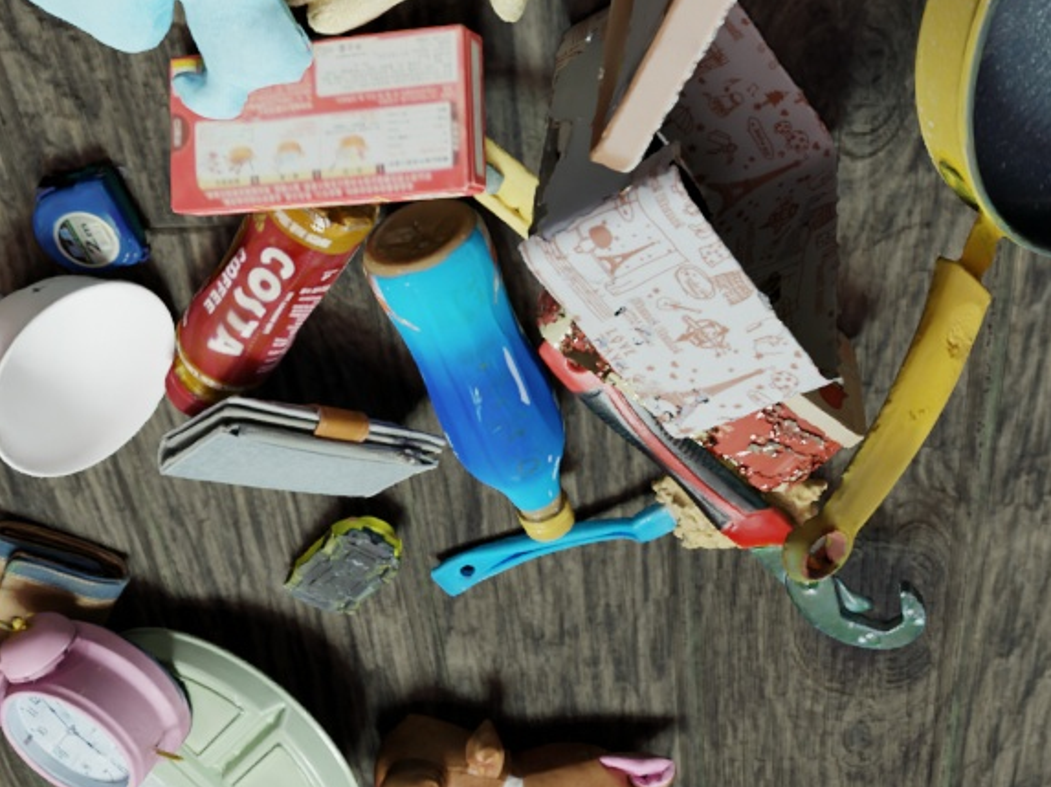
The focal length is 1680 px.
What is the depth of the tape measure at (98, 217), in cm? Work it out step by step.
Opposite edges: (32, 219), (145, 219)
True span parallel to the image plane ~ 5.9 cm
Span in pixels = 145 - 32 = 113 px
Distance = focal length * true span / span in pixels = 1680 * 5.9 / 113 = 87.7 cm
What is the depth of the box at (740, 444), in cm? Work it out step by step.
Opposite edges: (545, 361), (861, 407)
True span parallel to the image plane ~ 16.1 cm
Span in pixels = sqrt((861 - 545)**2 + (407 - 361)**2) = 319 px
Distance = focal length * true span / span in pixels = 1680 * 16.1 / 319 = 84.8 cm
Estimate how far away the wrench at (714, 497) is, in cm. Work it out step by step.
Opposite edges: (537, 352), (926, 619)
True span parallel to the image plane ~ 25.5 cm
Span in pixels = sqrt((926 - 537)**2 + (619 - 352)**2) = 472 px
Distance = focal length * true span / span in pixels = 1680 * 25.5 / 472 = 90.8 cm
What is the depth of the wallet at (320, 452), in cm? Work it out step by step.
Opposite edges: (168, 432), (436, 467)
True span parallel to the image plane ~ 14.9 cm
Span in pixels = sqrt((436 - 168)**2 + (467 - 432)**2) = 270 px
Distance = focal length * true span / span in pixels = 1680 * 14.9 / 270 = 92.7 cm
